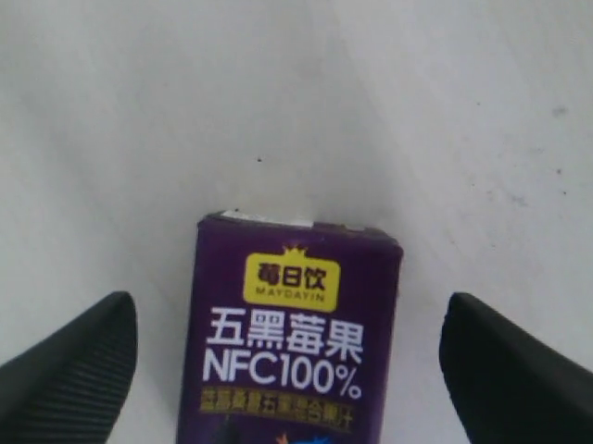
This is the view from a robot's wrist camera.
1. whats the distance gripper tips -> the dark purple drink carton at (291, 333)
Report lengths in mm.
Around 12 millimetres to the dark purple drink carton at (291, 333).
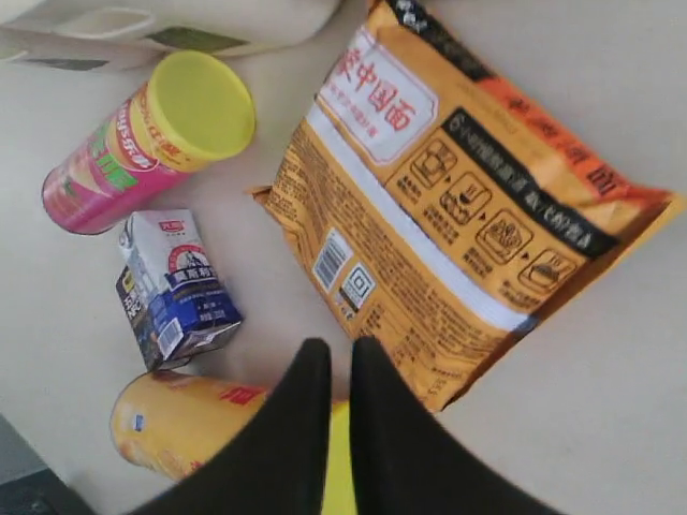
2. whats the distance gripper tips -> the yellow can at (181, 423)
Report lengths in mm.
Around 235 millimetres to the yellow can at (181, 423).
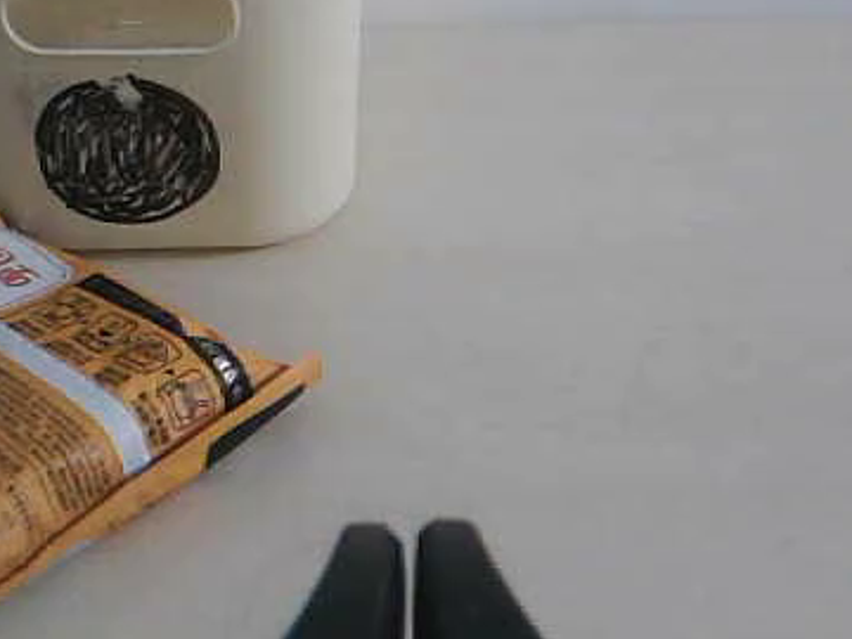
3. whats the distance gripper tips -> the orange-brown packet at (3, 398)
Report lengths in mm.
Around 254 millimetres to the orange-brown packet at (3, 398).
